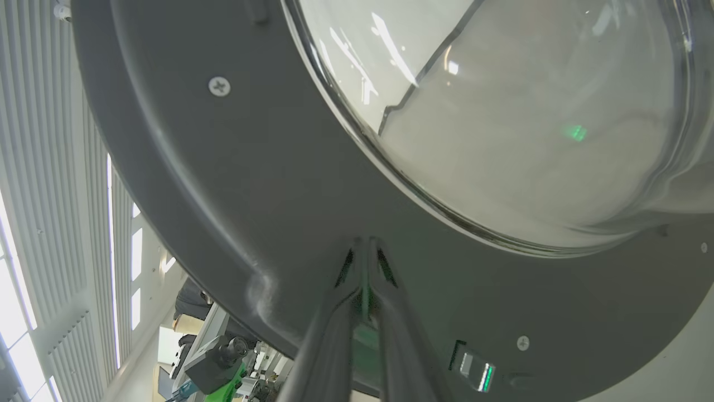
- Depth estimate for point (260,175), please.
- Looks like 9.1cm.
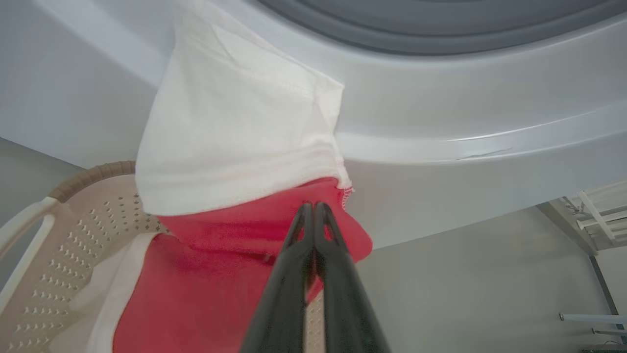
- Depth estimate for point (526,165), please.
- Looks like 18.0cm.
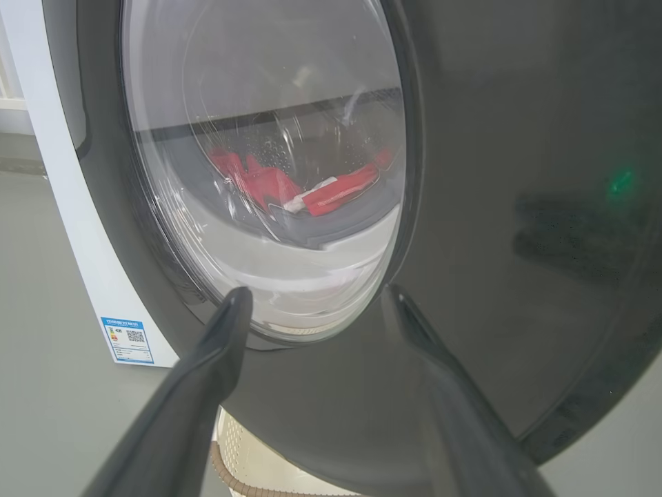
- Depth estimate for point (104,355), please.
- Looks like 57.5cm.
